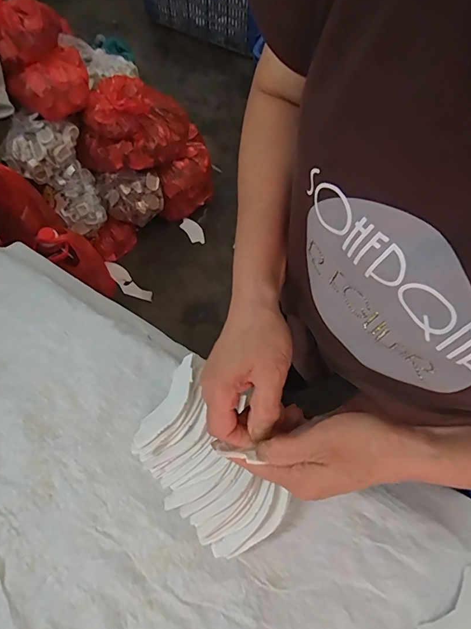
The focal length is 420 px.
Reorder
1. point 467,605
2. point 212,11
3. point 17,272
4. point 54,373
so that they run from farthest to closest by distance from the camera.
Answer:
1. point 212,11
2. point 17,272
3. point 54,373
4. point 467,605

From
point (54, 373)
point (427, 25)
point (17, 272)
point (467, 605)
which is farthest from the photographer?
point (17, 272)

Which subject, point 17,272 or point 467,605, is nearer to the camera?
point 467,605

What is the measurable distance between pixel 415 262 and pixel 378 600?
382 mm

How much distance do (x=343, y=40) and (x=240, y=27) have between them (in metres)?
2.035

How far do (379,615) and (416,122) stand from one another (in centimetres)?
45.5

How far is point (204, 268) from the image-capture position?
1428mm

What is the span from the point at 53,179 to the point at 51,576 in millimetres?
1067

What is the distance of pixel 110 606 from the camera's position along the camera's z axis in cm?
42.5

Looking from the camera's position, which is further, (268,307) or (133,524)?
(133,524)

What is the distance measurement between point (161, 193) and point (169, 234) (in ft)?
0.510

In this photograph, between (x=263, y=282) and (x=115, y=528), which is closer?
(x=263, y=282)

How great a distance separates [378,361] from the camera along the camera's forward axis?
28.6 cm

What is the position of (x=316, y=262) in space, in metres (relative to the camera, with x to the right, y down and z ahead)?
(0.055, -0.036, 0.281)

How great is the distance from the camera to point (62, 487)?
1.532ft

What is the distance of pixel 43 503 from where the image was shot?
0.463 meters

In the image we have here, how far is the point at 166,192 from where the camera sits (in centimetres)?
139.5

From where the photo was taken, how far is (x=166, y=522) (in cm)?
45.4

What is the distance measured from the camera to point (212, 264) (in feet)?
4.708

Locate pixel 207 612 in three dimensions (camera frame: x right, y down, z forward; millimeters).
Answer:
(-29, 297, 421)

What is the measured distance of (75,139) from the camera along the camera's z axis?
120.0 centimetres

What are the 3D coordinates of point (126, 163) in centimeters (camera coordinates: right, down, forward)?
(-33.6, -46.7, 126.4)

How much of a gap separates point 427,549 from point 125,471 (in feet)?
1.089
